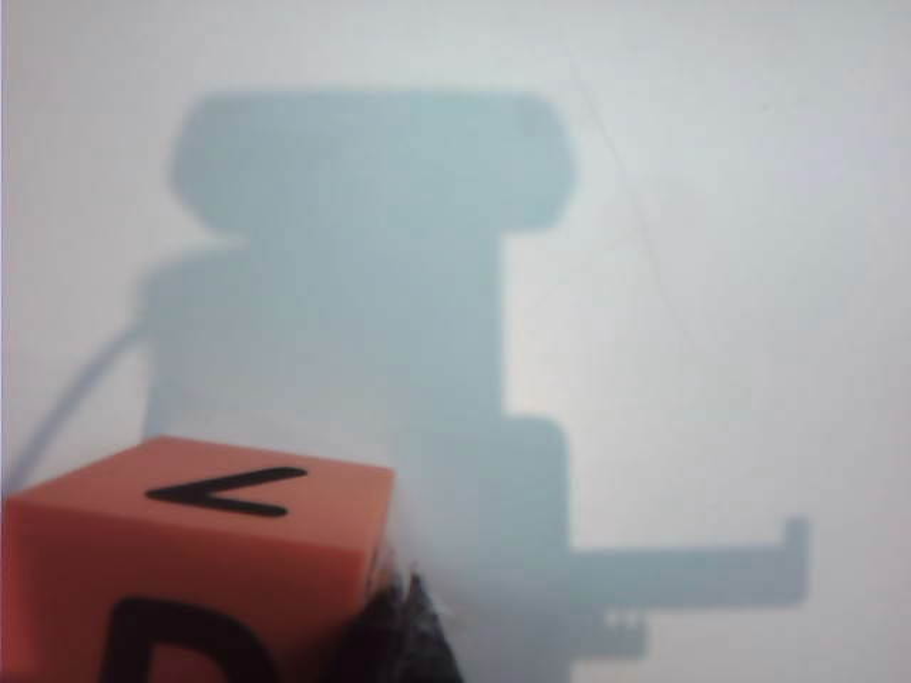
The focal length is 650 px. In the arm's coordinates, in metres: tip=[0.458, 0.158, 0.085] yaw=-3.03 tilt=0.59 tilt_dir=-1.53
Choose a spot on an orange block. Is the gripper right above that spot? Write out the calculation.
Orange block: pixel (201, 554)
Going straight down, the gripper lands at: (415, 515)
Gap right in the image ≈ -0.028 m
Gap up in the image ≈ 0.007 m, after correcting for the viewing angle (in raw pixels, the point is below the landing spot)
Image right, in the arm's axes = (cos(yaw), sin(yaw)) = (cos(-3.03), sin(-3.03)) = (-0.994, -0.111)
Image up, in the arm's axes = (-sin(yaw), cos(yaw)) = (0.111, -0.994)
Move = gap right × image right + gap up × image up = -0.028 × (-0.994, -0.111) + 0.007 × (0.111, -0.994) = (0.029, -0.004) m
New position = tip + move = (0.458, 0.158) + (0.029, -0.004) = (0.487, 0.154) m
Length of the move = √(0.029² + (-0.004)²) = 0.029 m
Lined up (within 0.02 m)? 0.029 ≥ 0.02, so no
